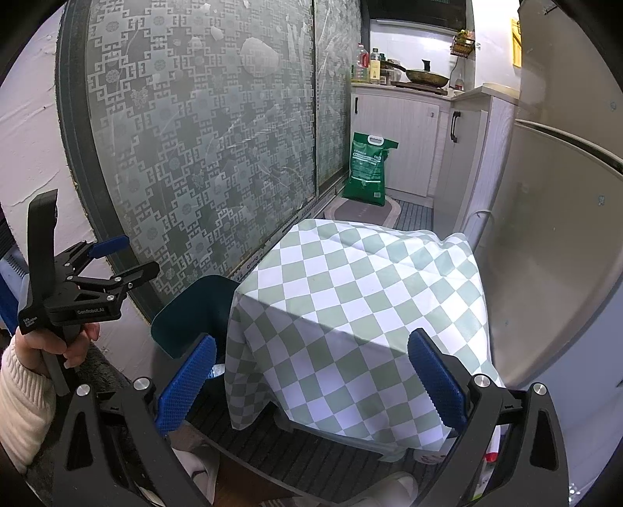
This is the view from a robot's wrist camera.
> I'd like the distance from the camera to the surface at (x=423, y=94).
It's about 97.7 centimeters away.
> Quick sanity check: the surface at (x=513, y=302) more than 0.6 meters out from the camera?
nope
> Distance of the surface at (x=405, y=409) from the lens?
I'd say 21.0 centimeters.
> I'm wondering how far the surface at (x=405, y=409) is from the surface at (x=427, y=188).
Roughly 142.7 centimeters in a straight line.
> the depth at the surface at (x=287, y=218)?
100.4 centimeters.
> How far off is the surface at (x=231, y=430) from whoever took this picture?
It's roughly 49.9 centimeters from the lens.
